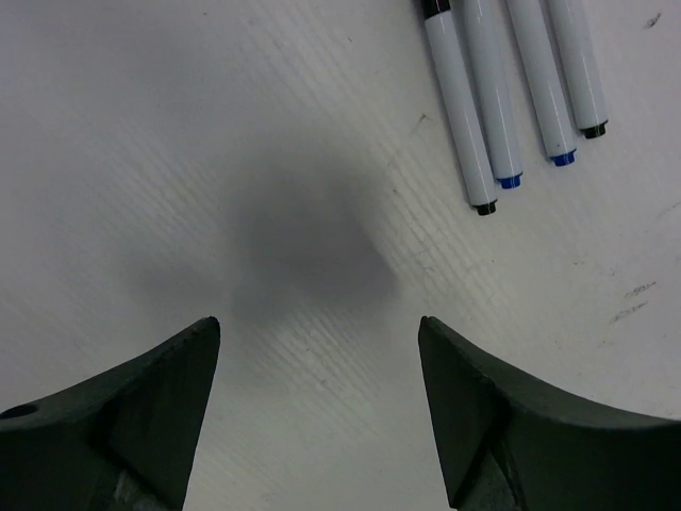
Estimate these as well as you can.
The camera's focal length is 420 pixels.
**Question:** The blue cap seen at [566, 159]: still ahead of the fingertips after they advance 2.5 centimetres in the direction they face?
**Answer:** yes

**Question:** Along the gripper's axis, how far is the white pen seen at [441, 27] ahead of the jaws?
**Answer:** 6.9 centimetres

**Question:** For the next grasp on the white pen seen at [441, 27], shift left or shift right?
**Answer:** right

**Question:** Which way, and how far, should the hand shift sideways to be centered on the blue cap seen at [566, 159]?
**Answer:** 9.0 centimetres right

